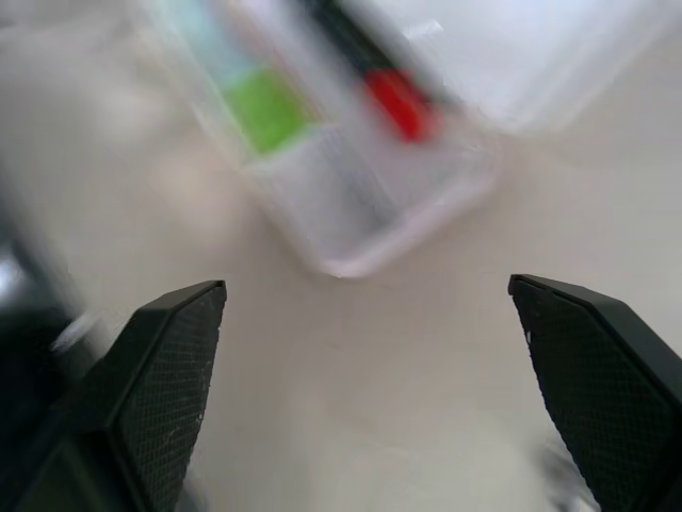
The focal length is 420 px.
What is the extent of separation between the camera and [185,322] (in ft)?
0.26

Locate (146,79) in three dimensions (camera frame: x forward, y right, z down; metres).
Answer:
(0.246, -0.111, -0.104)

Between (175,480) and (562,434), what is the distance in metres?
0.07

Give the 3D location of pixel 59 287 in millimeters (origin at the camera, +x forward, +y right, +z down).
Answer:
(231, -153, 18)

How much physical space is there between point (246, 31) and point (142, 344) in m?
0.22

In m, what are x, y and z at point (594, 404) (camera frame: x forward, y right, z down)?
(0.070, 0.044, 0.025)

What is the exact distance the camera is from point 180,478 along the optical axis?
0.238 ft

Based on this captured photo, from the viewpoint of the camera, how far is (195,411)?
81 millimetres

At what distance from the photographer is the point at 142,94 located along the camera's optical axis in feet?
0.80

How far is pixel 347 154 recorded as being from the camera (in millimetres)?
213

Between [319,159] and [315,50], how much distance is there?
0.195 ft

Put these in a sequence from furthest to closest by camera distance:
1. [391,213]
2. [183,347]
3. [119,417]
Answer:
1. [391,213]
2. [183,347]
3. [119,417]

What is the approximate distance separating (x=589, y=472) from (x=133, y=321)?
0.08 meters

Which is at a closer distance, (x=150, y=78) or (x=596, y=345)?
(x=596, y=345)

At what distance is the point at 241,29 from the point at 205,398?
21.8 centimetres

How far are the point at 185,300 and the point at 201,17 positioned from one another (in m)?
0.22

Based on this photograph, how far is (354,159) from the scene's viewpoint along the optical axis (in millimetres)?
211

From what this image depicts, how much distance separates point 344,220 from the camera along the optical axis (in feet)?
0.68

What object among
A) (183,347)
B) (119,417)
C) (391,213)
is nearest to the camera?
(119,417)

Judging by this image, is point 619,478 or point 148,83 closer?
point 619,478

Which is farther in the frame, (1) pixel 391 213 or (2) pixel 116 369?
(1) pixel 391 213

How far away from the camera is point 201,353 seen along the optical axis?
0.09 meters

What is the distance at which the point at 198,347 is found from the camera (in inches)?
3.27
